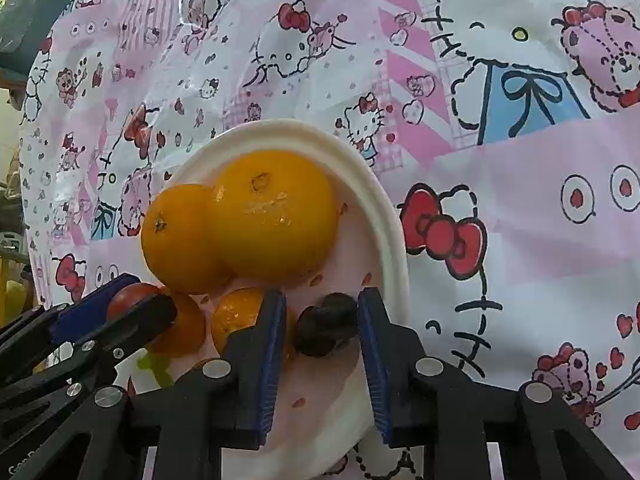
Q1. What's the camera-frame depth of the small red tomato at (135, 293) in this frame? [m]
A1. 0.164m

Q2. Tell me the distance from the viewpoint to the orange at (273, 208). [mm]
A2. 150mm

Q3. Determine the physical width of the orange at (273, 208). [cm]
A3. 5.9cm

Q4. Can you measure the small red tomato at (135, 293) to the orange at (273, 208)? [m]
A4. 0.087m

